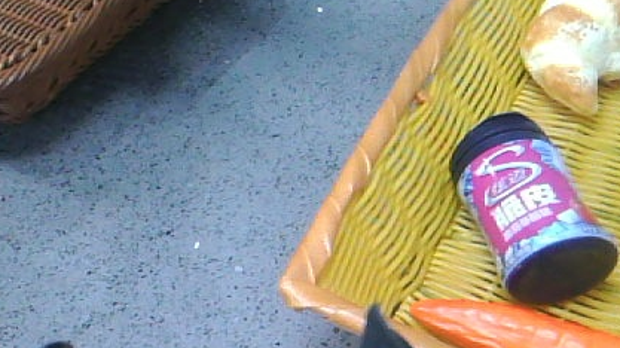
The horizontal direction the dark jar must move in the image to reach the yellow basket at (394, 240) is left.
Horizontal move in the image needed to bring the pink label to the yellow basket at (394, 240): left.
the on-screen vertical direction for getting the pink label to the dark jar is down
